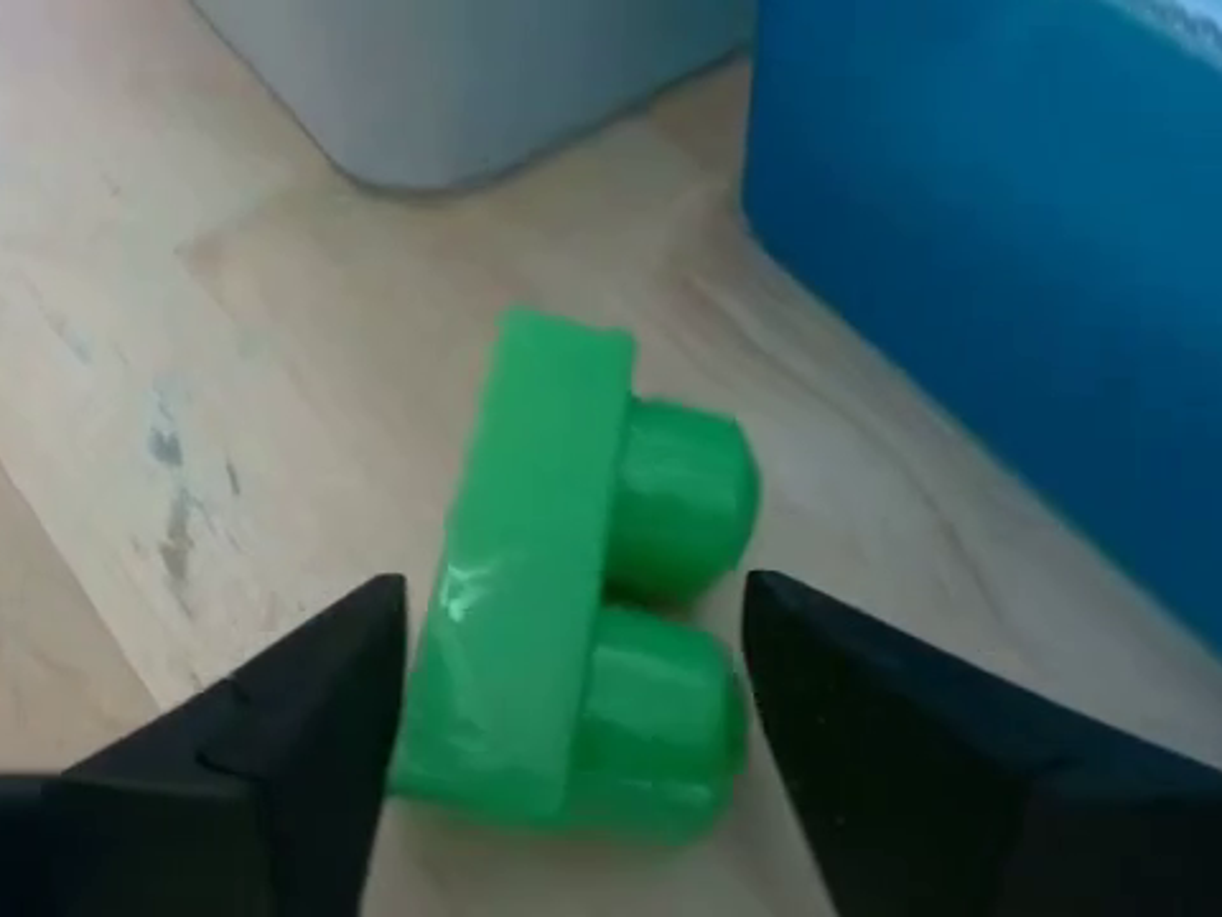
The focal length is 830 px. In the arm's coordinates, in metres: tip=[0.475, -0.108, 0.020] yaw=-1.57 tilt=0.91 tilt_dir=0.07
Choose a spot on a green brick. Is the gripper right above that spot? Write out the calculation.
Green brick: pixel (563, 625)
Where the gripper would land: (575, 600)
Error right in the picture ≈ -0.001 m
Error up in the picture ≈ -0.009 m
Picture right, in the arm's axes = (cos(yaw), sin(yaw)) = (cos(-1.57), sin(-1.57)) = (0.001, -1.000)
Picture up, in the arm's axes = (-sin(yaw), cos(yaw)) = (1.000, 0.001)
Move = error right × picture right + error up × picture up = -0.001 × (0.001, -1.000) + (-0.009) × (1.000, 0.001) = (-0.009, 0.001) m
Target = tip + move = (0.475, -0.108) + (-0.009, 0.001) = (0.466, -0.107) m
Distance to move = √((-0.009)² + 0.001²) = 0.009 m
Lined up (within 0.02 m)? 0.009 < 0.02, so yes
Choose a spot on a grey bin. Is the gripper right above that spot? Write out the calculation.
Grey bin: pixel (467, 75)
Where the gripper would land: (575, 600)
Error right in the picture ≈ -0.015 m
Error up in the picture ≈ 0.094 m
Picture right, in the arm's axes = (cos(yaw), sin(yaw)) = (cos(-1.57), sin(-1.57)) = (0.001, -1.000)
Picture up, in the arm's axes = (-sin(yaw), cos(yaw)) = (1.000, 0.001)
Move = error right × picture right + error up × picture up = -0.015 × (0.001, -1.000) + 0.094 × (1.000, 0.001) = (0.094, 0.015) m
Target = tip + move = (0.475, -0.108) + (0.094, 0.015) = (0.569, -0.093) m
Distance to move = √(0.094² + 0.015²) = 0.095 m
Lined up (within 0.02 m)? 0.095 ≥ 0.02, so no
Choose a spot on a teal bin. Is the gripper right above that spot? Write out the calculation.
Teal bin: pixel (1052, 281)
Where the gripper would land: (575, 600)
Error right in the picture ≈ 0.063 m
Error up in the picture ≈ 0.034 m
Picture right, in the arm's axes = (cos(yaw), sin(yaw)) = (cos(-1.57), sin(-1.57)) = (0.001, -1.000)
Picture up, in the arm's axes = (-sin(yaw), cos(yaw)) = (1.000, 0.001)
Move = error right × picture right + error up × picture up = 0.063 × (0.001, -1.000) + 0.034 × (1.000, 0.001) = (0.034, -0.063) m
Target = tip + move = (0.475, -0.108) + (0.034, -0.063) = (0.509, -0.171) m
Distance to move = √(0.034² + (-0.063)²) = 0.072 m
Lined up (within 0.02 m)? 0.072 ≥ 0.02, so no
